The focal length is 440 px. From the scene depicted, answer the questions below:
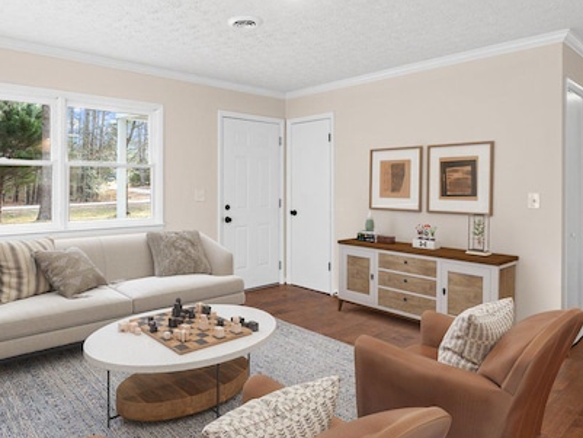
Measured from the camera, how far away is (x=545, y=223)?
3819mm

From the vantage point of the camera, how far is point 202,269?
414cm

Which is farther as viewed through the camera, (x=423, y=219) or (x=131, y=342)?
(x=423, y=219)

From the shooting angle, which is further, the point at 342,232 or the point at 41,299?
the point at 342,232

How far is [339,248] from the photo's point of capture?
482 cm

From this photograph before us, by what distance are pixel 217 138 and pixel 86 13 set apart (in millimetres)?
2222

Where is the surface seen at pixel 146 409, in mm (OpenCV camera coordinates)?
(-781, 1012, 2336)

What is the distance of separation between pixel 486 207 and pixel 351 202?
4.65ft

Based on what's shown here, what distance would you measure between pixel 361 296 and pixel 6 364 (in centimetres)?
316

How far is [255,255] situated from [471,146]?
8.71 ft

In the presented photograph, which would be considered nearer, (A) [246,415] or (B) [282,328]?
(A) [246,415]

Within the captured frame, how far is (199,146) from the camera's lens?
478cm

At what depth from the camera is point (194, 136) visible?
15.5 feet

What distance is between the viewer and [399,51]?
402cm

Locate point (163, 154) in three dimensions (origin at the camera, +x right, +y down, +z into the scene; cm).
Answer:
(-134, -67, 446)

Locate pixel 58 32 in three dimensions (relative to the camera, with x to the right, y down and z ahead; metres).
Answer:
(-1.83, -1.47, 3.20)

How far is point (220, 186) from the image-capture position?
4.99 meters

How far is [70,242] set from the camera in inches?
143

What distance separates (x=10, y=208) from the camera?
3.54m

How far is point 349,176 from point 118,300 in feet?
9.49

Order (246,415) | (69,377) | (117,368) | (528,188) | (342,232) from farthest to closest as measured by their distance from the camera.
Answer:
(342,232) > (528,188) > (69,377) > (117,368) > (246,415)

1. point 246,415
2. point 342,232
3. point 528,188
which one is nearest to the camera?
point 246,415

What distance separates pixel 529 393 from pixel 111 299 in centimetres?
264
